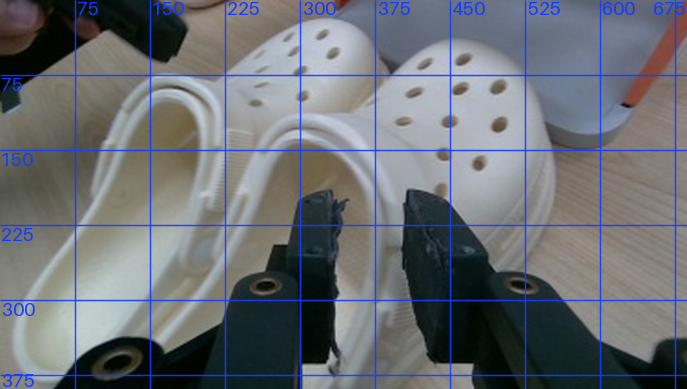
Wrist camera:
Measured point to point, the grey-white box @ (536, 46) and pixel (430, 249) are 248 mm apart.
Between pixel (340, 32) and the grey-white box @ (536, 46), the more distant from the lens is the grey-white box @ (536, 46).
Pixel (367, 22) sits 330 mm from the camera.
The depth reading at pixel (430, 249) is 80 mm.
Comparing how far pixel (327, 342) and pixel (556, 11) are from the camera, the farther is pixel (556, 11).
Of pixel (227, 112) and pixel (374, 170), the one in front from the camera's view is pixel (374, 170).
